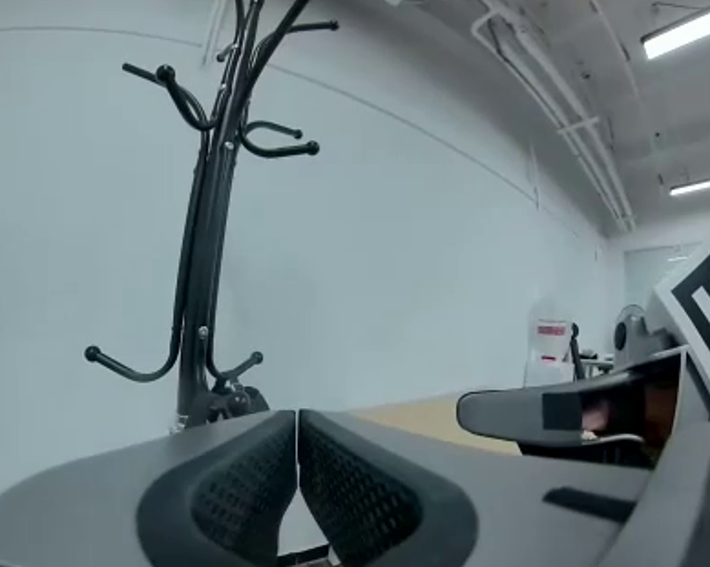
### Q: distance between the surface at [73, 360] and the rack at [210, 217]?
73.0cm

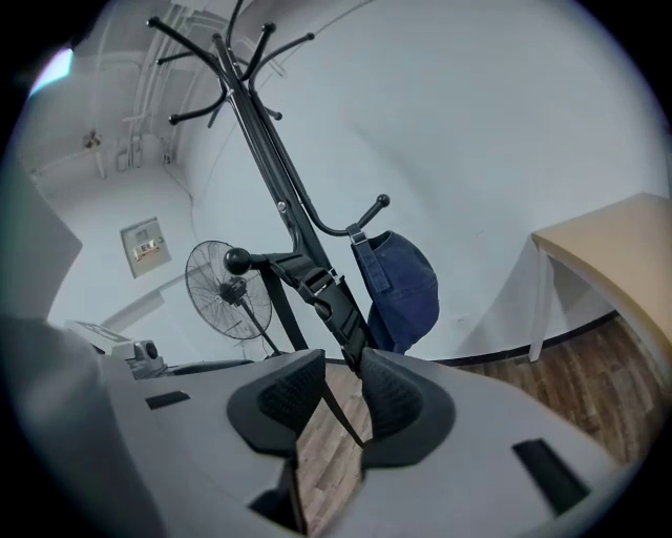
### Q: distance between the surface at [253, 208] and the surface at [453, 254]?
125.6cm

